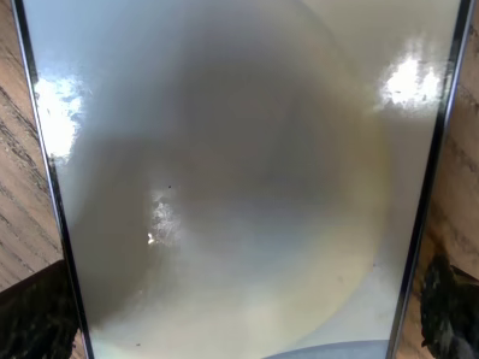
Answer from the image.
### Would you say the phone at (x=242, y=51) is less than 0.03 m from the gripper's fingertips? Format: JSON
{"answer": false}

